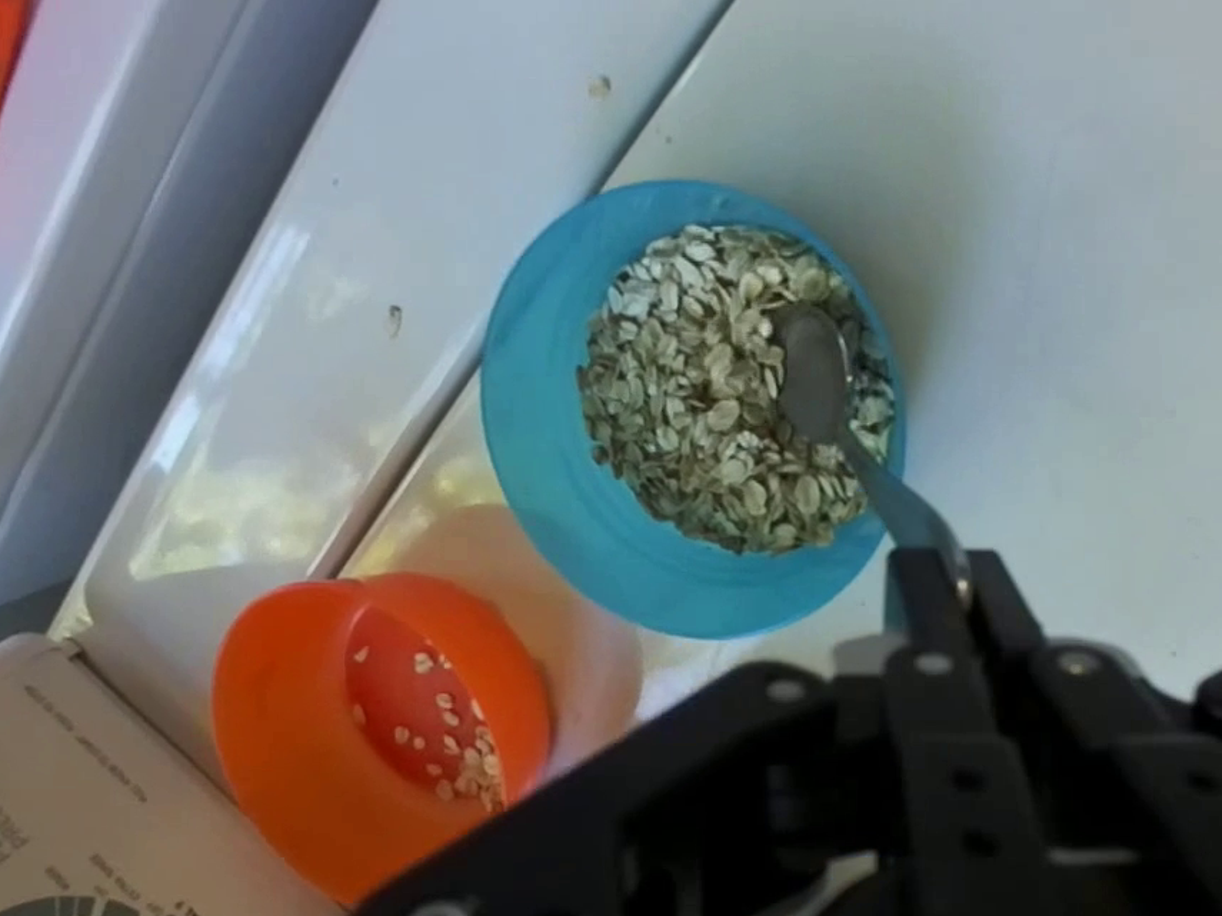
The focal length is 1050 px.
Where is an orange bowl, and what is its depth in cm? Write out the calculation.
Location: (313, 790)
Endpoints: (235, 798), (506, 622)
Apparent size = sqrt((506 - 235)^2 + (798 - 622)^2) = 323 px
Real size ≈ 11.7 cm
Depth = focal length * real size / apparent size = 1050 * 11.7 / 323 = 38.0 cm
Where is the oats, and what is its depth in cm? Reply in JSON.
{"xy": [706, 419], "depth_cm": 29.4}
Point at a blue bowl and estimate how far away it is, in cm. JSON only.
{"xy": [699, 598], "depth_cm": 30.7}
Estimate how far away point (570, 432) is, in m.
0.309
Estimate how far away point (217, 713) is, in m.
0.361
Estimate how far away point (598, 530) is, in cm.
31.3
